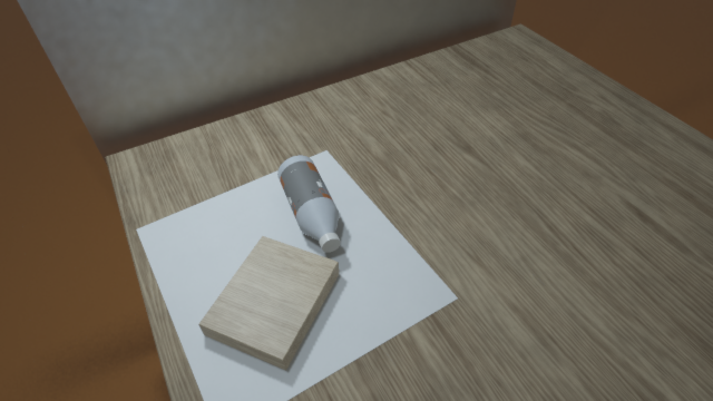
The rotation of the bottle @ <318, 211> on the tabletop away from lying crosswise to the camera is 68°.
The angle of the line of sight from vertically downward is 43°.
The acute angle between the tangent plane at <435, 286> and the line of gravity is 90°.
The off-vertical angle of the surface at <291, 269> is 90°.
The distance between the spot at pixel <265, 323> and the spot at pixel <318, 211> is 7.3 in.
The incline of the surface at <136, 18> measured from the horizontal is 90°.
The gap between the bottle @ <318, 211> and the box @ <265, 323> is 0.4 in.
